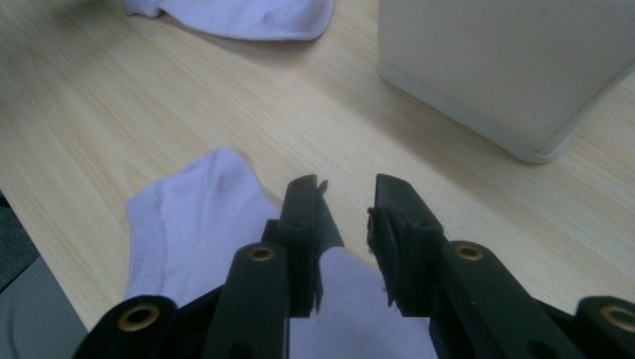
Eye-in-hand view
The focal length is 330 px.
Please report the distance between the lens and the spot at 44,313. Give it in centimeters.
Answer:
Relative to the camera, the spot at 44,313 sits at a depth of 23.0 centimeters.
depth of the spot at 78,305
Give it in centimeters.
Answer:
The depth of the spot at 78,305 is 16.9 centimeters.
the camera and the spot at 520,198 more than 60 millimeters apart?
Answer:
yes
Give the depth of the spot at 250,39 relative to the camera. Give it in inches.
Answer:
The z-distance from the camera to the spot at 250,39 is 8.2 inches.
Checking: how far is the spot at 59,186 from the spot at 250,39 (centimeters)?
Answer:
The vector from the spot at 59,186 to the spot at 250,39 has a length of 14.9 centimeters.
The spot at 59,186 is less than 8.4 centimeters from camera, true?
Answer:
no
